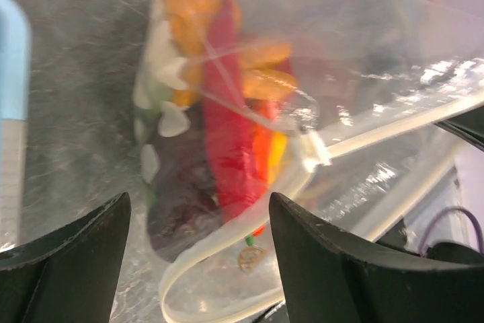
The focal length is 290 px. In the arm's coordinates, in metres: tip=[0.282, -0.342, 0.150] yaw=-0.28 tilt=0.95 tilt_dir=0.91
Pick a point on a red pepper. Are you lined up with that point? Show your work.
Red pepper: at (227, 126)
Where the gripper would land if lowered vertically: (169, 189)
Offset right in the picture ≈ 0.031 m
Offset up in the picture ≈ 0.040 m
Picture right, in the arm's axes = (cos(yaw), sin(yaw)) = (cos(-0.28), sin(-0.28)) = (0.961, -0.276)
Picture up, in the arm's axes = (-sin(yaw), cos(yaw)) = (0.276, 0.961)
Move = offset right · picture right + offset up · picture up = 0.031 · (0.961, -0.276) + 0.040 · (0.276, 0.961) = (0.041, 0.030) m
New position = tip + move = (0.282, -0.342) + (0.041, 0.030) = (0.323, -0.312) m
Distance to move = √(0.041² + 0.030²) = 0.051 m
Lined up (within 0.02 m)? 0.051 ≥ 0.02, so no
